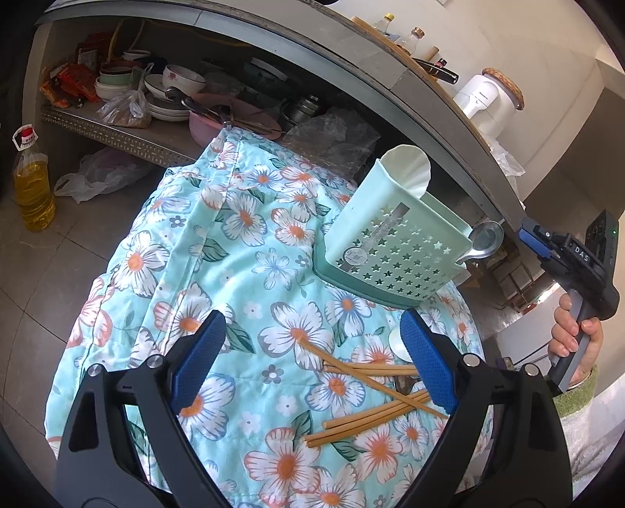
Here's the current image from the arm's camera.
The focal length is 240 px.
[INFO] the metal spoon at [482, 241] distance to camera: 10.7 inches
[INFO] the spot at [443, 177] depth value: 25.0 inches
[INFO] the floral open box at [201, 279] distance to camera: floral open box not found
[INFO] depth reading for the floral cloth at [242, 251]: 9.2 inches
